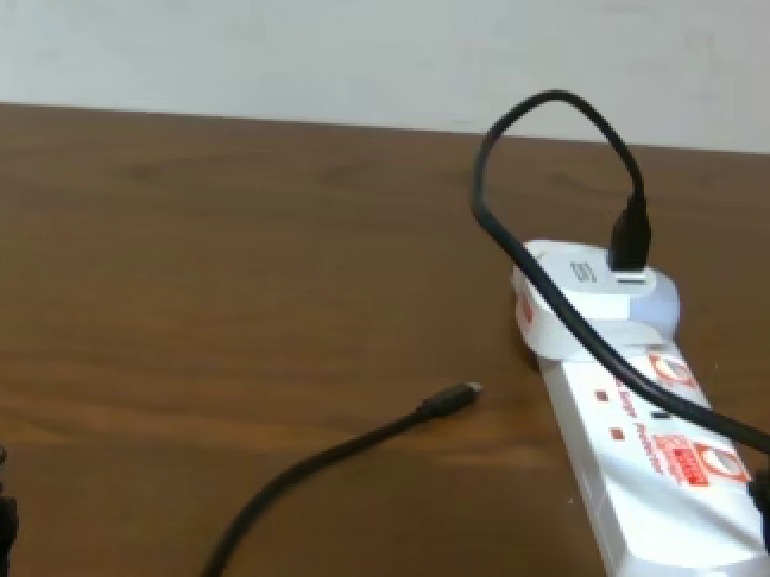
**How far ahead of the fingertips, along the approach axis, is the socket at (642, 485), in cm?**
15.0

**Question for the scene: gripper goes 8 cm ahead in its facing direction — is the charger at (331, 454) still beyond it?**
yes

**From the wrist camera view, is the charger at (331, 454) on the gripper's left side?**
yes

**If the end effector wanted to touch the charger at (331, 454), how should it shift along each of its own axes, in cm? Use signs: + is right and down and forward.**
(-1.6, 14.7, 18.2)

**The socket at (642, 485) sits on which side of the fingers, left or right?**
right

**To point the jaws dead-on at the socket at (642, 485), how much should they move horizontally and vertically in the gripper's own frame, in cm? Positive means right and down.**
(10.1, 13.4)

